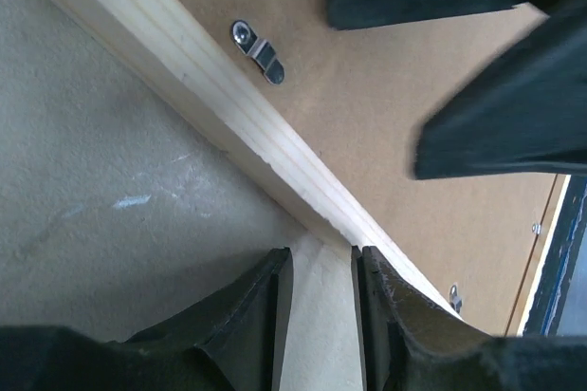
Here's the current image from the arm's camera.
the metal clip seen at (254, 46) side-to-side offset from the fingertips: left 19 mm
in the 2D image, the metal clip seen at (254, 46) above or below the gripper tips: above
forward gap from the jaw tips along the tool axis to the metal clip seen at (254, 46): 31 mm
